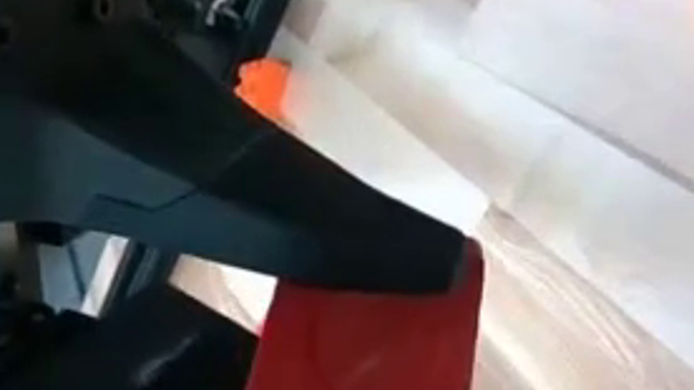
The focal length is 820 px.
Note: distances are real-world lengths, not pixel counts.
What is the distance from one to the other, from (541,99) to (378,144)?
0.11 metres

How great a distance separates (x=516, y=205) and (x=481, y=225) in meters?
0.02

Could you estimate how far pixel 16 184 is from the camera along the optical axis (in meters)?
0.11

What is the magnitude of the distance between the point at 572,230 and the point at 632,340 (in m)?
0.05

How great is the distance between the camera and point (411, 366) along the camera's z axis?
101 millimetres

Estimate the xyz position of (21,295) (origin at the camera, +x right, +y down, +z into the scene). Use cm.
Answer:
(-6.1, 1.9, 14.7)

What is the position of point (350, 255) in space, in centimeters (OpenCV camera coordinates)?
(0.0, 0.8, 10.9)

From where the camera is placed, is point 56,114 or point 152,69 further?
point 152,69

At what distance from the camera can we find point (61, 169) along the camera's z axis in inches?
4.36

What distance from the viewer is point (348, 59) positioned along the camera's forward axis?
495 mm

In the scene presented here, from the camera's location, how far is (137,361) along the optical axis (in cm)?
14.5

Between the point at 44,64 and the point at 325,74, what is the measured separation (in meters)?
0.40

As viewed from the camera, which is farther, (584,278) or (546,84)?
(546,84)

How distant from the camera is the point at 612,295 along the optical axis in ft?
0.94

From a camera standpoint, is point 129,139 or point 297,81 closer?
point 129,139

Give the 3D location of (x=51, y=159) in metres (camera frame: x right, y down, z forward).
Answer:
(-0.041, -0.005, 0.110)

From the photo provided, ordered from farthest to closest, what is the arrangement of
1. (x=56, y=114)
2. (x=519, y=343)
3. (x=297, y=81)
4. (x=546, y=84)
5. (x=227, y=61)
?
(x=227, y=61) → (x=297, y=81) → (x=546, y=84) → (x=519, y=343) → (x=56, y=114)

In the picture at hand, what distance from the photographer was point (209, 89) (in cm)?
13.3

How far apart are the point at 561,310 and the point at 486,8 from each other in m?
0.16

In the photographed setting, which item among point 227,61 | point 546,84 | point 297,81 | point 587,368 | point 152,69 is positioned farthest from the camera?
point 227,61

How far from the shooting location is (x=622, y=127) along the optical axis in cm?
30.8

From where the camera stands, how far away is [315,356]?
3.96 inches

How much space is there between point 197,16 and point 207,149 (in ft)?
1.66
